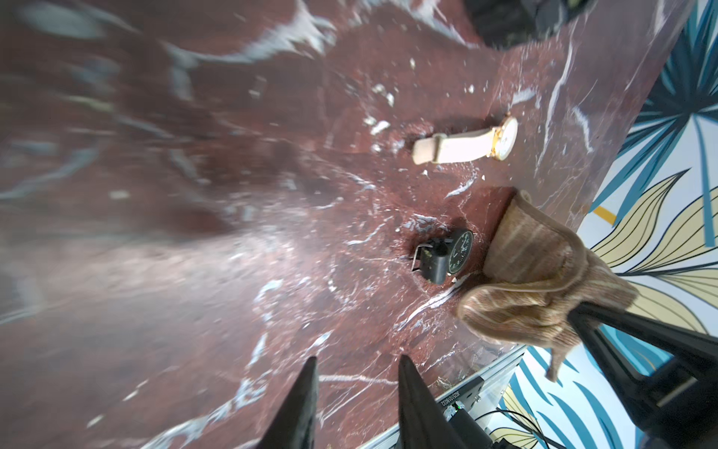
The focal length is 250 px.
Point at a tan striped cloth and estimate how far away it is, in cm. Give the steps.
Location: (547, 275)
Edges: (498, 339), (580, 241)
Size in the image = sqrt((580 - 498)^2 + (339 - 241)^2) = 128 px
Actual size: about 11.0 cm
Distance = focal length * actual size / size in the image = 250 * 11.0 / 128 = 21.5 cm
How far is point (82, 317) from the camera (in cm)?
9.8
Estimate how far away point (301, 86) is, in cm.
11.1
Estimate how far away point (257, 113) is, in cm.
10.5
